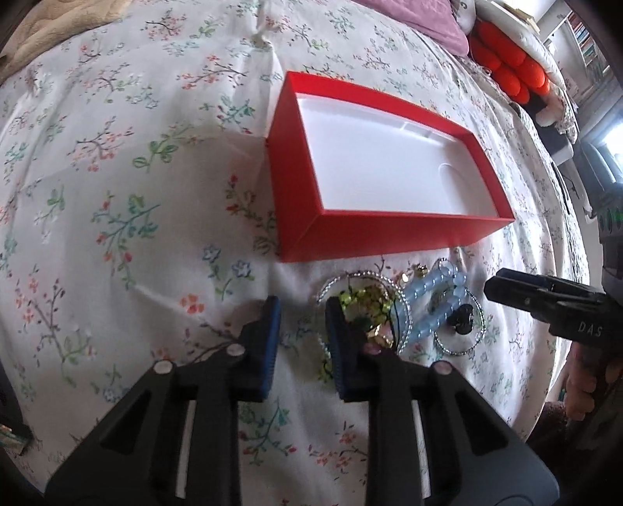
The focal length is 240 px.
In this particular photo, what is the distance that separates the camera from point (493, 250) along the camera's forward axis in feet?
0.64

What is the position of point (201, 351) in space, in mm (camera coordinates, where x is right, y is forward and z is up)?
(-48, 99, -51)

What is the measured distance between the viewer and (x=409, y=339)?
14.0 centimetres

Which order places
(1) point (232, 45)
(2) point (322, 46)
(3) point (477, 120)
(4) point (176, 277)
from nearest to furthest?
(4) point (176, 277) → (1) point (232, 45) → (2) point (322, 46) → (3) point (477, 120)

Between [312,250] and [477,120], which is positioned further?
[477,120]

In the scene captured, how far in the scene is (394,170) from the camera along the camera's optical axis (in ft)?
0.43

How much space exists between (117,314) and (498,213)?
274mm

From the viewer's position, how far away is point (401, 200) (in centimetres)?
12.6

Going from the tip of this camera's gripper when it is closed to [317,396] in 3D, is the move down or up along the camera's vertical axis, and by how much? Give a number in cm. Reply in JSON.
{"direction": "down", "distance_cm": 4.8}

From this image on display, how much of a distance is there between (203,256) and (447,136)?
210 mm

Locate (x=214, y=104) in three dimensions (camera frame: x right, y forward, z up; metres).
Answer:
(-0.062, 0.142, 0.101)

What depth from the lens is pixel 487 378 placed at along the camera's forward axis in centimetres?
14.6

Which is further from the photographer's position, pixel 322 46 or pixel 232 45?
pixel 322 46

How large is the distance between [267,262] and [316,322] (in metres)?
0.04

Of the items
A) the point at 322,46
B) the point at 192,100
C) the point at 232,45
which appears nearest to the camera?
the point at 192,100

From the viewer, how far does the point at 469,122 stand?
27.6 cm

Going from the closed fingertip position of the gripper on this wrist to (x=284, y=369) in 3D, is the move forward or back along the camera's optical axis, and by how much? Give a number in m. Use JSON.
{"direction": "back", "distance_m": 0.018}

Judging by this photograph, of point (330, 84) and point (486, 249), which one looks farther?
point (486, 249)

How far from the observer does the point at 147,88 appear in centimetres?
13.1

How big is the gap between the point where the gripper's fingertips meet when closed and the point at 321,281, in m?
0.02

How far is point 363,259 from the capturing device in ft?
0.48

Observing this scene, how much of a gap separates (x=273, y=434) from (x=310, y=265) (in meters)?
0.10

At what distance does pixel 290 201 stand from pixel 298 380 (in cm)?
9.2

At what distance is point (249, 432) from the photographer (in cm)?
9.2

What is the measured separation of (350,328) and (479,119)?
0.44 m

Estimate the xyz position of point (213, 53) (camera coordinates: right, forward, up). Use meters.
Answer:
(-0.082, 0.159, 0.179)

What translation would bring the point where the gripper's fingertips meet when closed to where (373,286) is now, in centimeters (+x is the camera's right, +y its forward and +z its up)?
(4.4, 1.1, 0.9)
